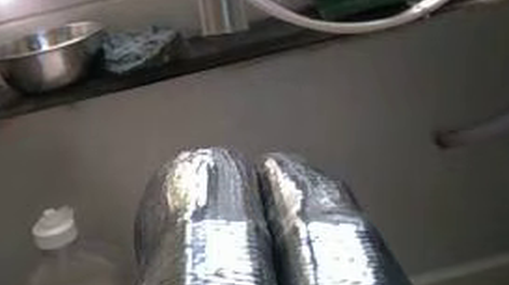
Turn this picture through a full turn: is the small bottle near <75, 284> then on the left or right of it?
left
Which side edge, right or left, could the small bottle near <75, 284> reach with the shorter sideways trip?
left
Facing the lens head-on, would the steel bowl near <47, 60> be off to your right or left?
right
